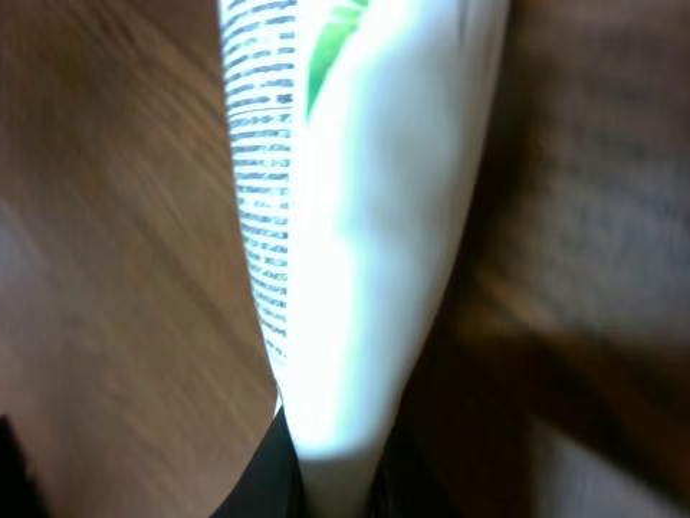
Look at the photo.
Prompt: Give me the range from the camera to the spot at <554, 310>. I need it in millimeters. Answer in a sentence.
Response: The spot at <554, 310> sits about 91 mm away.

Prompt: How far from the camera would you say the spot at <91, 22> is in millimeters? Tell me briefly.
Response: Approximately 191 mm.

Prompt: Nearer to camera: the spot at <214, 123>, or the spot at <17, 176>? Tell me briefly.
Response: The spot at <214, 123>, by the look of it.

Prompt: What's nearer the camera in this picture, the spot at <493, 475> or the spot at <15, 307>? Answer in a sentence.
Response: The closer one is the spot at <493, 475>.

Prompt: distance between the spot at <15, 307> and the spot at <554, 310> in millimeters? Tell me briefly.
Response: ~349 mm

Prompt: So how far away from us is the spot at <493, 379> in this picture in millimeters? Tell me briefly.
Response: Approximately 101 mm.

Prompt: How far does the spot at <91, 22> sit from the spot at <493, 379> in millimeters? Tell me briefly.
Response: Around 206 mm, point to point.

